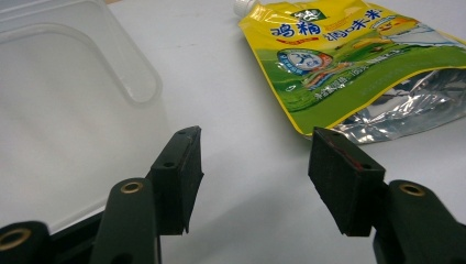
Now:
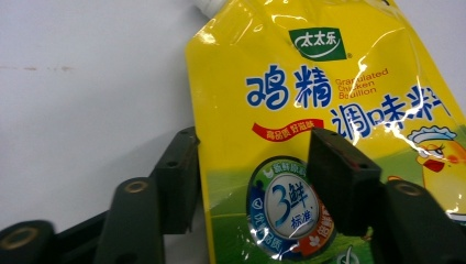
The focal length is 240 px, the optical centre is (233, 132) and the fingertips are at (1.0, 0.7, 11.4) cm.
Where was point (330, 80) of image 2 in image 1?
[318, 25]
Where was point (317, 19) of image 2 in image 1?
[305, 7]
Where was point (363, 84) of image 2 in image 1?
[339, 23]
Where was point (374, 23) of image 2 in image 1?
out of view
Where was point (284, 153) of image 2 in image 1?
[296, 47]
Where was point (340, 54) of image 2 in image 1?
[322, 17]
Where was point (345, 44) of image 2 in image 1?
[324, 13]
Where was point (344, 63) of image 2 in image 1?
[325, 20]
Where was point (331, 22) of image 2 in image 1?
[313, 7]
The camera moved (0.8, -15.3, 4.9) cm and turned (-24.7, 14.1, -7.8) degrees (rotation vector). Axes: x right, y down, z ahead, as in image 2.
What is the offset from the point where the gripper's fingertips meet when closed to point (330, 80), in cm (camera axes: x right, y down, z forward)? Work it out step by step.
In image 1: (318, 25)
Lens distortion: small
Without the rotation = (318, 25) rotated by (24.7, -14.1, 7.8) degrees = (298, -110)
Parallax in y = -110 - 80 = -190 px
Pixels from centre = -110 - 132 = -242 px
Depth = (focal length * move down - pixels from centre * move ahead) / parallax = (240 * (-15.3) - (-242) * 4.9) / (-190) = (-3672 - (-1185.8)) / (-190) = -2486.2 / (-190) = 13.1 cm
Right of the camera = (x - centre x) * depth / focal length = (330 - 233) * 13.1 / 240 = 5.3 cm
Down from the camera = (y - centre y) * depth / focal length = (80 - 132) * 13.1 / 240 = -2.8 cm
From the fingertips = (right, down, depth) - fingertips = (5.3, -2.8, 13.1) - (1.0, 0.7, 11.4) = (4.3, -3.5, 1.7) cm
Between the fingers? no
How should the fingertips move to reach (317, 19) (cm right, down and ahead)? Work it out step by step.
In image 1: (305, 7)
Lens distortion: small
Without the rotation = (305, 7) rotated by (24.7, -14.1, 7.8) degrees = (289, -147)
Parallax in y = -147 - 19 = -166 px
Pixels from centre = -147 - 132 = -279 px
Depth = (focal length * move down - pixels from centre * move ahead) / parallax = (240 * (-15.3) - (-279) * 4.9) / (-166) = (-3672 - (-1367.1)) / (-166) = -2304.9 / (-166) = 13.9 cm
Right of the camera = (x - centre x) * depth / focal length = (317 - 233) * 13.9 / 240 = 4.9 cm
Down from the camera = (y - centre y) * depth / focal length = (19 - 132) * 13.9 / 240 = -6.5 cm
From the fingertips = (right, down, depth) - fingertips = (4.9, -6.5, 13.9) - (1.0, 0.7, 11.4) = (3.9, -7.2, 2.5) cm
Between the fingers? no
